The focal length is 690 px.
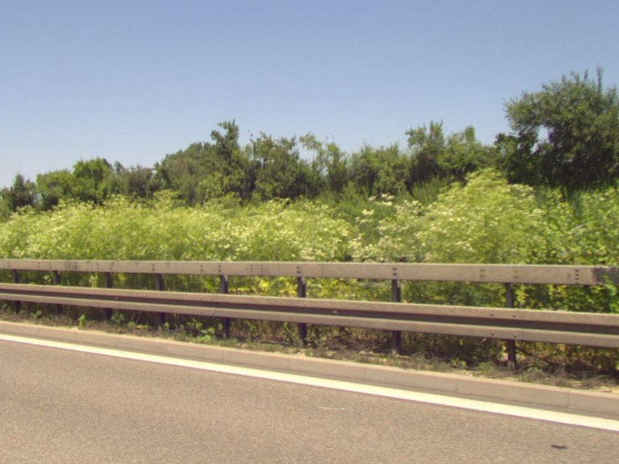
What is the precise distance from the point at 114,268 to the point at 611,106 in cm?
2707

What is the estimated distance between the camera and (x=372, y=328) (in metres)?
7.85

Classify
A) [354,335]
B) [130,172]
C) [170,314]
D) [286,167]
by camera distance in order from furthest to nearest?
[130,172], [286,167], [170,314], [354,335]

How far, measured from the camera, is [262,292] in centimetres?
1063

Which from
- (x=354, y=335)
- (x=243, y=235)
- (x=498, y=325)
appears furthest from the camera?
(x=243, y=235)

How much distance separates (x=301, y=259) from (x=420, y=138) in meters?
25.8

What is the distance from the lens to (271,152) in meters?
41.0

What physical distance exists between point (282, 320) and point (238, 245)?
221cm

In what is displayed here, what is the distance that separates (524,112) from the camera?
32.0 meters

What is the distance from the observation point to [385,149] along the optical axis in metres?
38.1

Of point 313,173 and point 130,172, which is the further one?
point 130,172

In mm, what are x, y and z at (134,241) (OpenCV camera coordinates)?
(-2808, 158, 10763)

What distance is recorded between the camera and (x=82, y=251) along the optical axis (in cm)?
1102

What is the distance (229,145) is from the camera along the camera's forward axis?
141 feet

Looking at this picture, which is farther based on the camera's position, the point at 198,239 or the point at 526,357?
the point at 198,239

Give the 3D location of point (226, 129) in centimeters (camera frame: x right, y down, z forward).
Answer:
(-540, -644, 4378)

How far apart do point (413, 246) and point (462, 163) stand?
2730 centimetres

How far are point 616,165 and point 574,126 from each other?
241 centimetres

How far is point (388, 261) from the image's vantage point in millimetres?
8843

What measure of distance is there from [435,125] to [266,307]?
2842 cm

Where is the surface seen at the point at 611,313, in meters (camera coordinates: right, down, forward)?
(2.72, 0.72, 6.62)

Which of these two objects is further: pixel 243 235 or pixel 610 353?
pixel 243 235

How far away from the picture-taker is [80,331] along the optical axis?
10.6m
